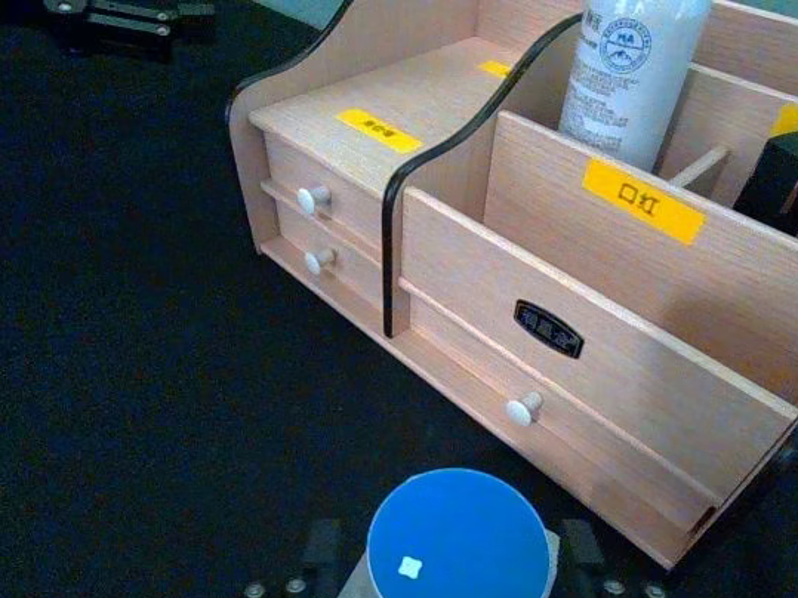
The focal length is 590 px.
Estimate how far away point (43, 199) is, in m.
0.375
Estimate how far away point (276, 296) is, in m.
0.320
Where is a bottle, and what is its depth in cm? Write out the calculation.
Pixel: (638, 43)
Edges: (577, 49), (682, 86)
Apparent size = sqrt((682 - 577)**2 + (86 - 49)**2) = 111 px
Real size ~ 4.3 cm
Distance = focal length * real size / apparent size = 590 * 4.3 / 111 = 22.9 cm
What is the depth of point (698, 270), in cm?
22.0
